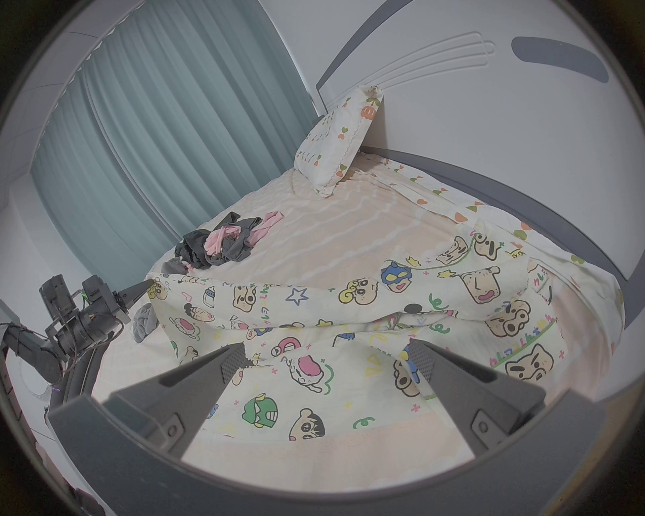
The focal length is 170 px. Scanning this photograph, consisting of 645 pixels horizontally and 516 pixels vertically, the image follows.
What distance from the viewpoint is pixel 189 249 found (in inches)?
21.64

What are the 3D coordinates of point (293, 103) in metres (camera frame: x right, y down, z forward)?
(-0.231, -1.256, 1.117)

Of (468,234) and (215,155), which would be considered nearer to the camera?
(468,234)

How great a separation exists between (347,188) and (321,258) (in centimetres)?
29.0

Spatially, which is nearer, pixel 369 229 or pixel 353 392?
pixel 353 392

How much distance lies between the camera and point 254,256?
449 mm

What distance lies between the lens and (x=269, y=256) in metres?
0.411

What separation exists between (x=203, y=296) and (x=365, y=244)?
0.288 m

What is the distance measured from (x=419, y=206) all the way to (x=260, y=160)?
139.8 centimetres

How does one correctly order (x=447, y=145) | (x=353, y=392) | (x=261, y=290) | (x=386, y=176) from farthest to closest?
1. (x=386, y=176)
2. (x=447, y=145)
3. (x=261, y=290)
4. (x=353, y=392)

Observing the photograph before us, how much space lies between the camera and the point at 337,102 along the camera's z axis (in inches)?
27.76

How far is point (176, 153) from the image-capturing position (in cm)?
101.7

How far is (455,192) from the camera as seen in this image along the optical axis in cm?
31.4

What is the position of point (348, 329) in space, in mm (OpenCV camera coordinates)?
(32, 86, 201)

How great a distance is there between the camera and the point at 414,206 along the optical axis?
1.055ft

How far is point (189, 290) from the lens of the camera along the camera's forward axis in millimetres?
238

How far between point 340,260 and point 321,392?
208 millimetres

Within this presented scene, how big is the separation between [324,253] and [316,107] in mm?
1358

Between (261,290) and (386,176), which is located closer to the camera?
(261,290)

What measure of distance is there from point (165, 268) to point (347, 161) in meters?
0.787

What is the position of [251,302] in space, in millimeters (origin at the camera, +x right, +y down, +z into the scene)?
(-98, 61, 225)

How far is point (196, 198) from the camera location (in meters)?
1.284

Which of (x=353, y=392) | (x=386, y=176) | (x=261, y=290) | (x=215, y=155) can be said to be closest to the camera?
(x=353, y=392)
